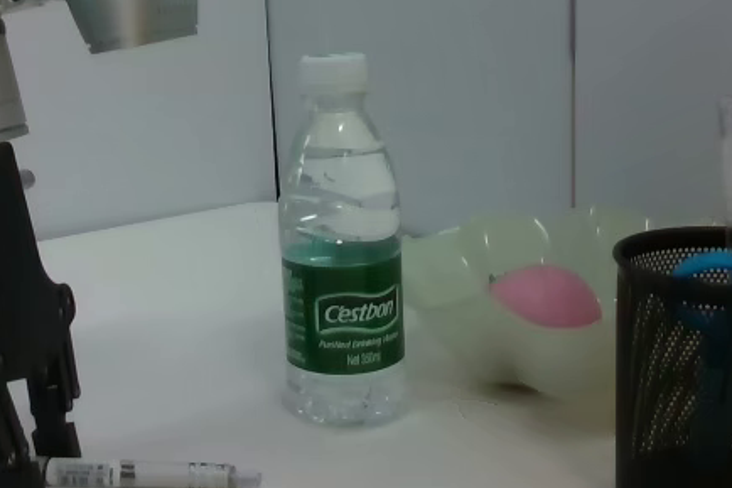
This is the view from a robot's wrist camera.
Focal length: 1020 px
Swinging the camera right or left: which one points it more at the pen holder seen at column 717, row 360?
right
Cropping slivers off the image's lower edge, which object is lost sooner, the white cap seen at column 333, row 73 or the bottle seen at column 339, row 218?
the bottle
Suppose the picture is rotated 270 degrees clockwise. Is the pen holder seen at column 717, row 360 then in the top or bottom half?
top
